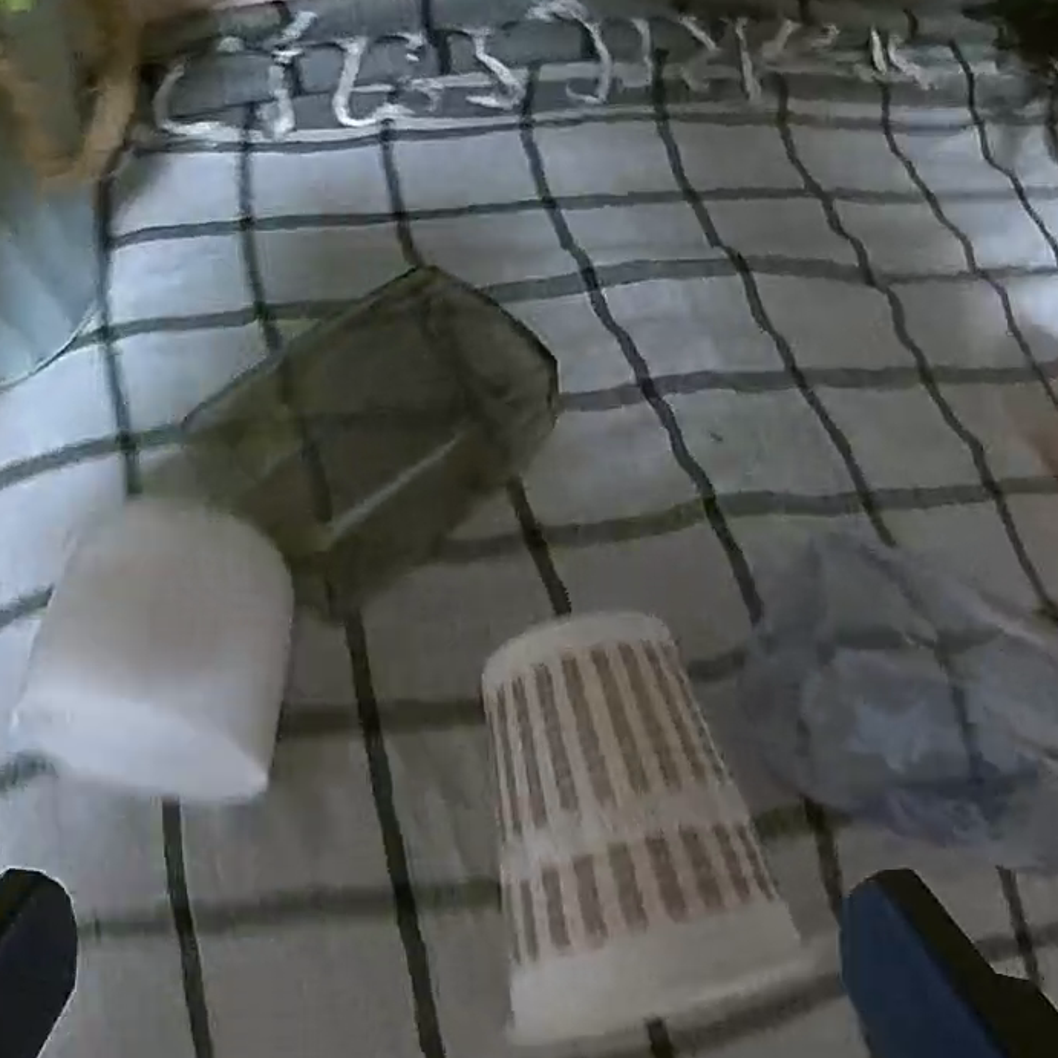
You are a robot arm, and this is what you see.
- What gripper opening do I need for the checked paper cup at <642, 901>, in mm?
- Approx. 57 mm.
- How far does the camera sit from the checked paper cup at <642, 901>, in mm?
- Approx. 188 mm.
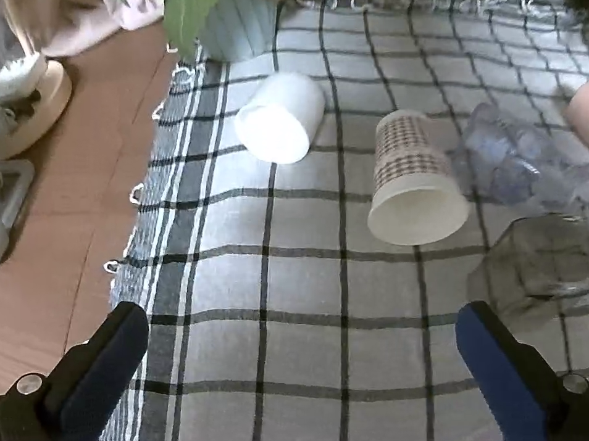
- What gripper opening do I need for the white cup at <276, 124>, in mm?
- Approx. 63 mm.
- How far does the camera sit from the white cup at <276, 124>, in mm?
- Approx. 316 mm.
